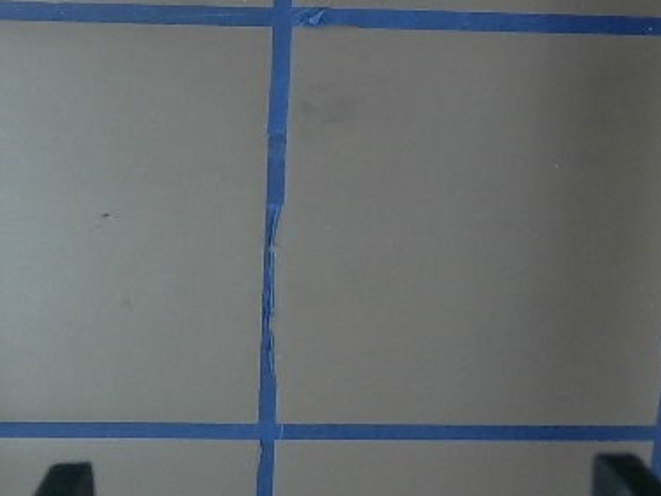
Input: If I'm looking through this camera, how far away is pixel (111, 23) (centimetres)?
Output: 41.2 cm
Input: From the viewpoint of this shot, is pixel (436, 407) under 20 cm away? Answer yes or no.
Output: No
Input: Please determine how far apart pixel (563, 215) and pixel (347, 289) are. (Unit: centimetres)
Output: 12.8 cm
